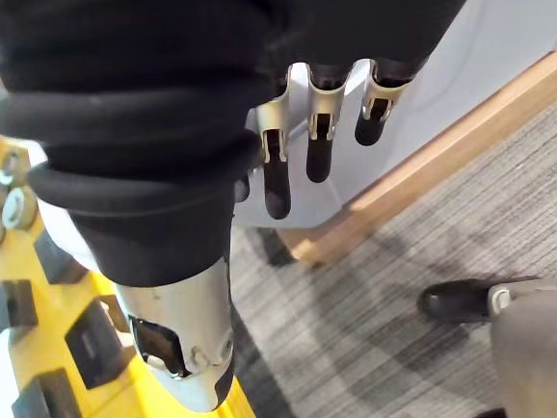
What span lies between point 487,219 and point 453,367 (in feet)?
0.862

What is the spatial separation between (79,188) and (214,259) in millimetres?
30

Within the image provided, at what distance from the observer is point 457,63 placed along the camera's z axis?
258 mm

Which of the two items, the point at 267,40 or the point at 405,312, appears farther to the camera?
the point at 405,312

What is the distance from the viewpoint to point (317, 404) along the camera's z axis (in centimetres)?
57.5

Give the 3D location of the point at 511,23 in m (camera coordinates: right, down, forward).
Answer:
(0.193, -0.154, 0.243)

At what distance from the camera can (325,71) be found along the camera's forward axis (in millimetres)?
107

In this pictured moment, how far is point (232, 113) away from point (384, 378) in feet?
2.036

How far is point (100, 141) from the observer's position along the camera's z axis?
0.047 m

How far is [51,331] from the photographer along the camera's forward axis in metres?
0.550

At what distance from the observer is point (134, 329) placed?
0.074 meters

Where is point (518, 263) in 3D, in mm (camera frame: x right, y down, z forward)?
(399, 90, 487)

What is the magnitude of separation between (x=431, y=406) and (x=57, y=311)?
702 mm

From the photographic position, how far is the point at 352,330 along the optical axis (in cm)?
57.1

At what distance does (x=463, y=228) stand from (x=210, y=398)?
0.559m

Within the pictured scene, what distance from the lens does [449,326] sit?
0.512 meters

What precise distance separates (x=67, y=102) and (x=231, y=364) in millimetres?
82

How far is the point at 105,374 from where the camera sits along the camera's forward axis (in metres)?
0.436

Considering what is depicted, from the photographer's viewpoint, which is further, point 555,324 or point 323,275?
point 323,275

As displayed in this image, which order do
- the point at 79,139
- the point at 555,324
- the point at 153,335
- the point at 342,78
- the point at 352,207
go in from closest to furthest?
the point at 79,139
the point at 153,335
the point at 342,78
the point at 555,324
the point at 352,207

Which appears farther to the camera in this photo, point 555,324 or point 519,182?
point 519,182

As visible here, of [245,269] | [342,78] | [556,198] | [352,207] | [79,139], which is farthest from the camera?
[245,269]

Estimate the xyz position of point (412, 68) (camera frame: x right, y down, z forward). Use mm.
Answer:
(44, -46, 96)
